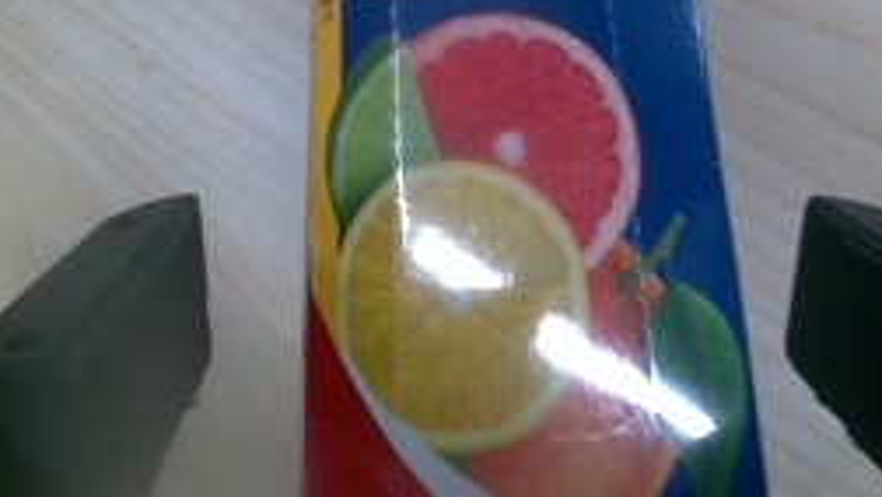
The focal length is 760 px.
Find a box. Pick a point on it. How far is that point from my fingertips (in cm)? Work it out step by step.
Where the fingertips would meet: pixel (489, 232), depth ≈ 11.2 cm
Box: pixel (537, 474), depth ≈ 8.0 cm
Forward = object depth - fingertip depth = 8.0 - 11.2 = -3.2 cm
Right of the fingertips ≈ 0.3 cm
Down from the fingertips ≈ 2.4 cm
Straight-line distance = √(forward² + right² + down²) = √((-3.2)² + 0.3² + 2.4²) = 4.0 cm
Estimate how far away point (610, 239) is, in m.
0.087
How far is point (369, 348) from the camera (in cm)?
8.5
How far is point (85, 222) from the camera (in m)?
0.145
